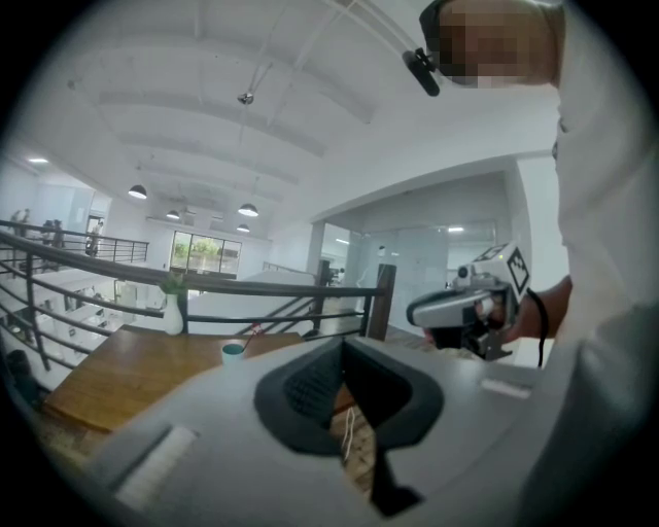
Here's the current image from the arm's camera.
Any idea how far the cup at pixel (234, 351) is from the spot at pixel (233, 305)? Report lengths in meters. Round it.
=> 1.86
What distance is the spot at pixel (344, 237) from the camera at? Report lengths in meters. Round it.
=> 5.11
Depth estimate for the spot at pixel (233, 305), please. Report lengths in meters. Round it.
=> 2.03
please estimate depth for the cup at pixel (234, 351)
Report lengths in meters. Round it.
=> 0.55
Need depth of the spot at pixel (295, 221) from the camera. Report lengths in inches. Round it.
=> 167
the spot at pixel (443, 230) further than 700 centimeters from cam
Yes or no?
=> no
